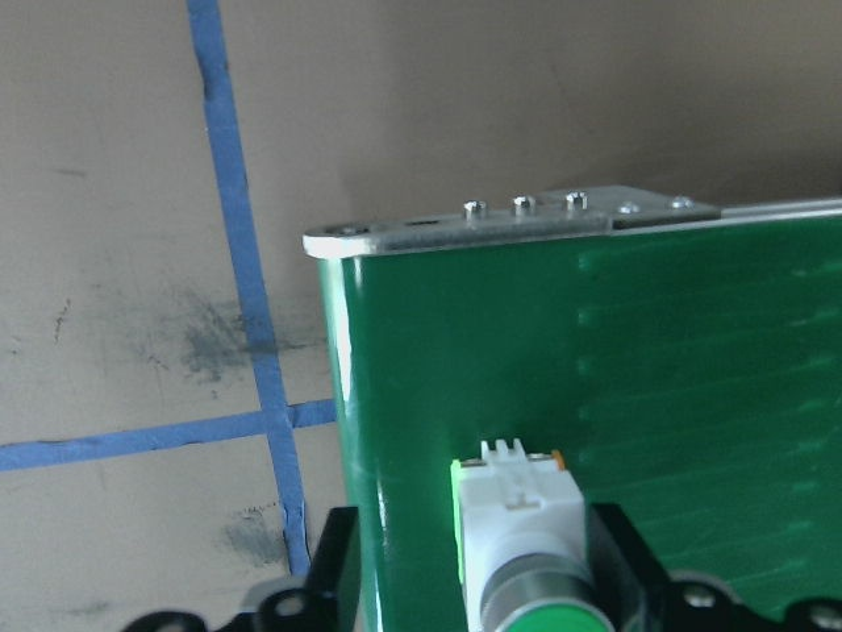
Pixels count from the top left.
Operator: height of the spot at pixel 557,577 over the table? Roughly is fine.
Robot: Roughly 12 cm.
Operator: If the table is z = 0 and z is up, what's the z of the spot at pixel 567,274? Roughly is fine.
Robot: Roughly 7 cm.
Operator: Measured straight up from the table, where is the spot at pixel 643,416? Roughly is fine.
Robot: Roughly 7 cm.
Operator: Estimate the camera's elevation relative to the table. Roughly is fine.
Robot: Roughly 23 cm.
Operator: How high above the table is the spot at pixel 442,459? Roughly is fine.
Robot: Roughly 7 cm.
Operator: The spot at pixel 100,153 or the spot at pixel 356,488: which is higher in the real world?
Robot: The spot at pixel 356,488.
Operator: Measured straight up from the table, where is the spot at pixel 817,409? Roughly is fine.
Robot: Roughly 7 cm.
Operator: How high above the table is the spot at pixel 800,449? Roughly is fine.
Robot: Roughly 7 cm.
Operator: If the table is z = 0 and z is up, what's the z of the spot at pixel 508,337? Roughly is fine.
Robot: Roughly 7 cm.
